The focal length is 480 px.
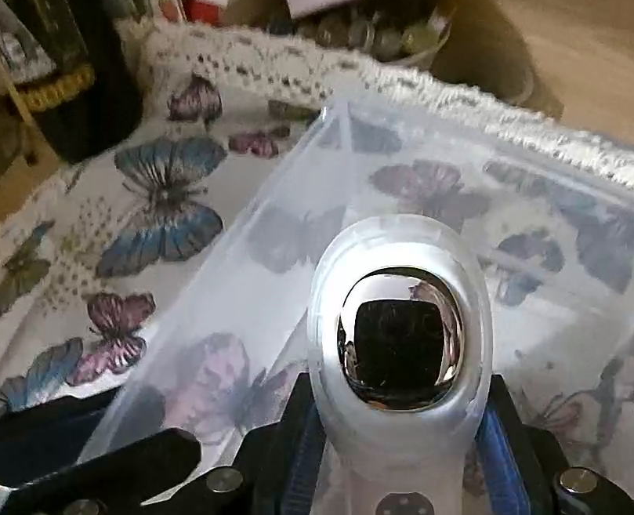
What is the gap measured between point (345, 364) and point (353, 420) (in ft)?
0.041

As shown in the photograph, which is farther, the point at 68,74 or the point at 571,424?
the point at 68,74

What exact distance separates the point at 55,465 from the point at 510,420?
0.379ft

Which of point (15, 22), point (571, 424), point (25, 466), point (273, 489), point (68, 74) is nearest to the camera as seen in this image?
point (273, 489)

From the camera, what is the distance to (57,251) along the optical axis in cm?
24.1

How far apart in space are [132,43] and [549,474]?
1.016 ft

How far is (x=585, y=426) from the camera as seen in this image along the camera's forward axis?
0.531 ft

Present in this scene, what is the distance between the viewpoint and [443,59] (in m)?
0.282

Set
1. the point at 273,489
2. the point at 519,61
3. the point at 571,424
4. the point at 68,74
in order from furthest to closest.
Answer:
the point at 519,61 → the point at 68,74 → the point at 571,424 → the point at 273,489

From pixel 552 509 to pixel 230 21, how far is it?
0.271 metres

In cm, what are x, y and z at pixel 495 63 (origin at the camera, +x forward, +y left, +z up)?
(28.6, -11.4, 13.0)

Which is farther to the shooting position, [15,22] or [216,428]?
[15,22]

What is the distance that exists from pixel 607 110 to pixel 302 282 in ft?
0.759

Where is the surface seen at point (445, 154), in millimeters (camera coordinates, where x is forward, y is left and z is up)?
(168, -46, 38)

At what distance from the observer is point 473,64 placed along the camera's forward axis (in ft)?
0.948

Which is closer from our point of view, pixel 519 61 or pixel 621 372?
pixel 621 372

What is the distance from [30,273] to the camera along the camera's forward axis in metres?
0.235

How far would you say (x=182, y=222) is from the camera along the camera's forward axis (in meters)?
0.237

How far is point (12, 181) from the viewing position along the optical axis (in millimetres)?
300

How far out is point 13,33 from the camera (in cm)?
20.8

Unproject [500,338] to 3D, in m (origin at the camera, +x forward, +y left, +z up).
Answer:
(0.188, -0.075, -0.034)

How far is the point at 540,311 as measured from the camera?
0.192 meters

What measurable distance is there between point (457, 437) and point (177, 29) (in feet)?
0.864
